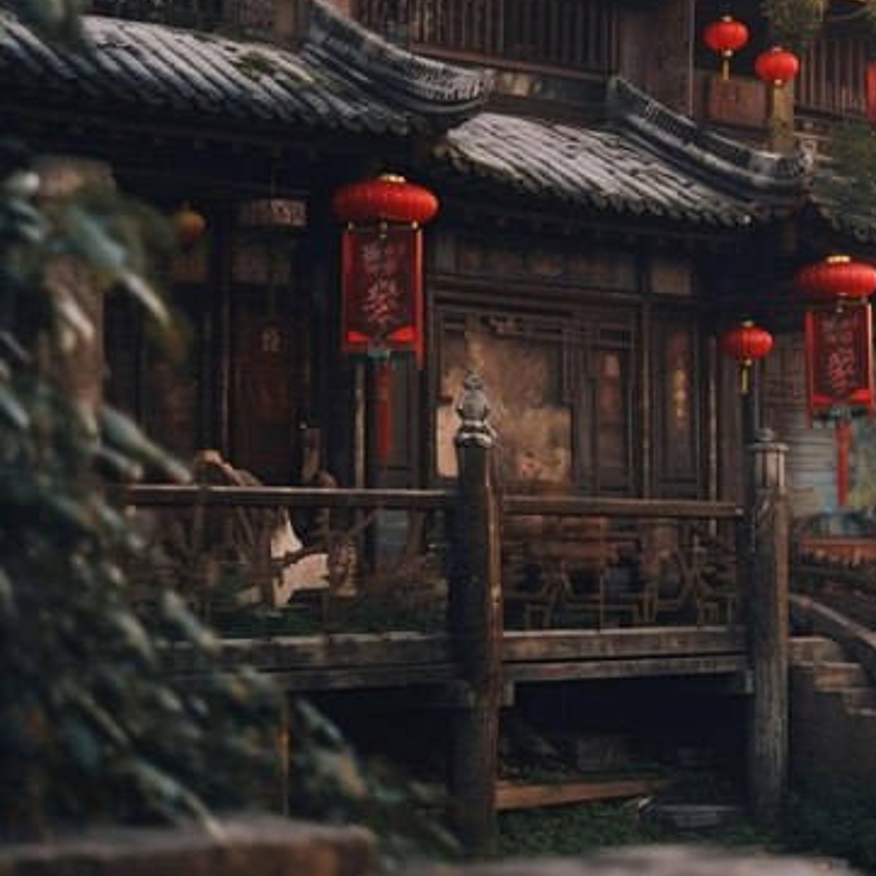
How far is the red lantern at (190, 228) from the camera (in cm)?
1546.9
